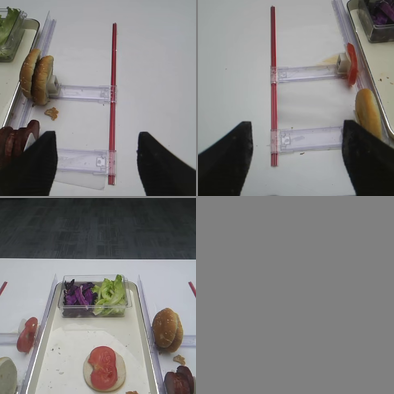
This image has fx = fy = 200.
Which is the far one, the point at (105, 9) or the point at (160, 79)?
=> point at (105, 9)
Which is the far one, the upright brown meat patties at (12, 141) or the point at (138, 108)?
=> point at (138, 108)
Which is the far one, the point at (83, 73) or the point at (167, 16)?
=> point at (167, 16)
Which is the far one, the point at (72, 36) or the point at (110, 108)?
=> point at (72, 36)
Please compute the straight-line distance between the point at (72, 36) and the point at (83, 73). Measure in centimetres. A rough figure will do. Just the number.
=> 12
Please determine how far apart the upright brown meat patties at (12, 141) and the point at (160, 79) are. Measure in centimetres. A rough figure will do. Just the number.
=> 31
